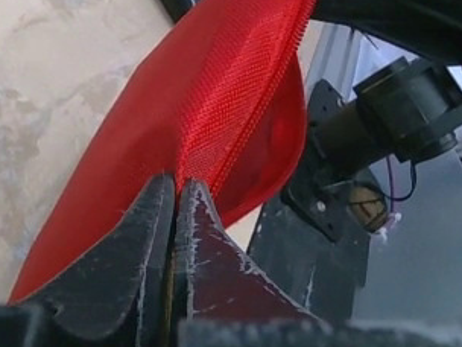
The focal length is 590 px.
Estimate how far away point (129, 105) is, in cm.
17.8
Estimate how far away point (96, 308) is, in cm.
7.3
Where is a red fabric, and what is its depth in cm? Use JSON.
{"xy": [208, 110], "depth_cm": 15.6}
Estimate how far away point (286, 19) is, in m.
0.177
